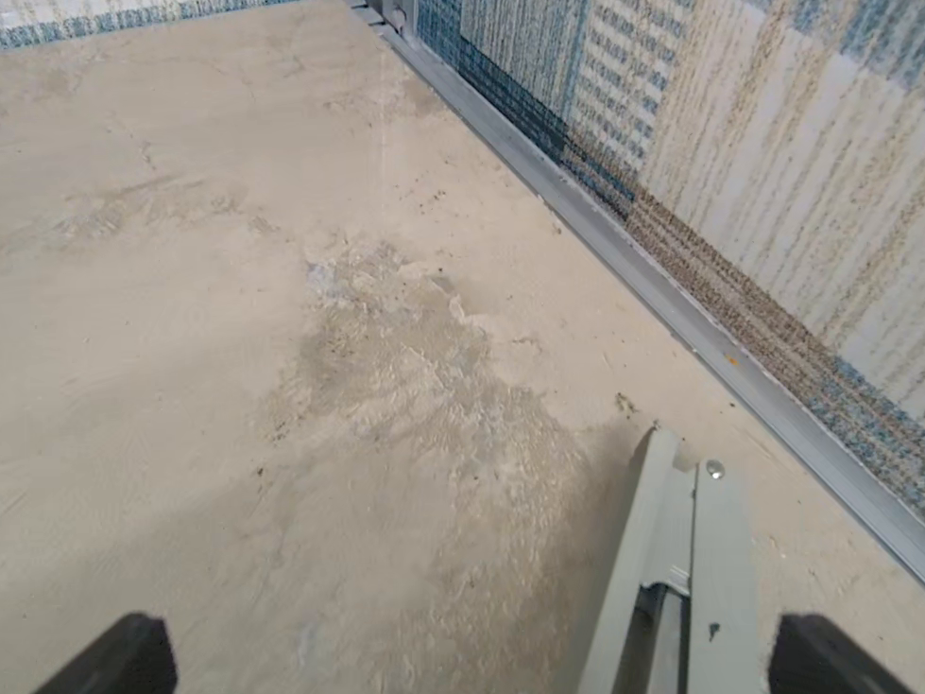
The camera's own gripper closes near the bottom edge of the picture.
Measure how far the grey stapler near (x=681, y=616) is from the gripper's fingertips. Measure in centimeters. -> 11 centimetres
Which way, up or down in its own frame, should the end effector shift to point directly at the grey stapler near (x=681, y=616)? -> down
